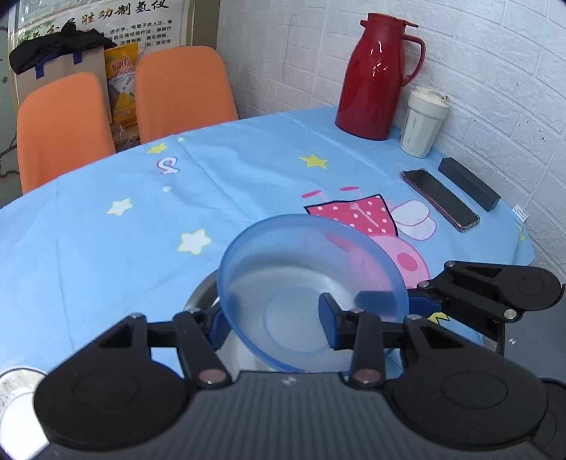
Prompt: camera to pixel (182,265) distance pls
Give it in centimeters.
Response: Its depth is about 25.0 cm.

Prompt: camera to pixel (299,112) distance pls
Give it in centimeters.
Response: Its depth is about 60.3 cm.

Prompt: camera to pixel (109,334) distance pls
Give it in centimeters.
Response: Its depth is about 6.9 cm.

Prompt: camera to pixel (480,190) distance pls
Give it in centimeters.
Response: Its depth is about 41.0 cm.

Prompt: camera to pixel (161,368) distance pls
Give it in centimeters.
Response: Its depth is about 5.7 cm.

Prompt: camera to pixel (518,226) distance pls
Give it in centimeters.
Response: Its depth is about 39.6 cm.

